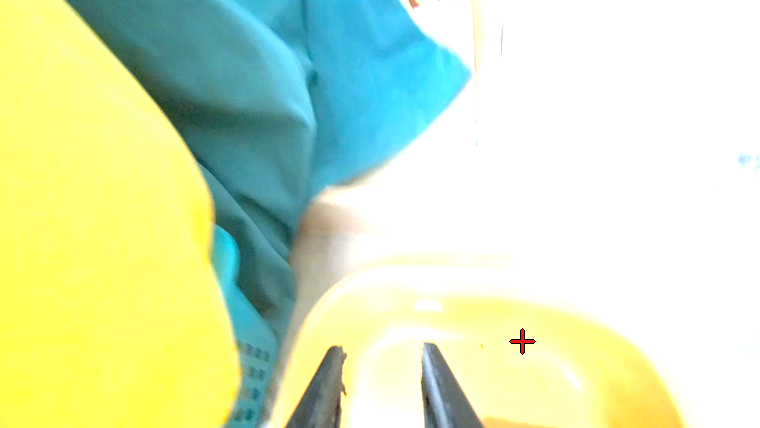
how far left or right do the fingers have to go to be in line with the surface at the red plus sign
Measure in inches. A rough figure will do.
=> 3 right
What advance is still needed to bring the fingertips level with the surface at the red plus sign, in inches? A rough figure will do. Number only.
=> 2
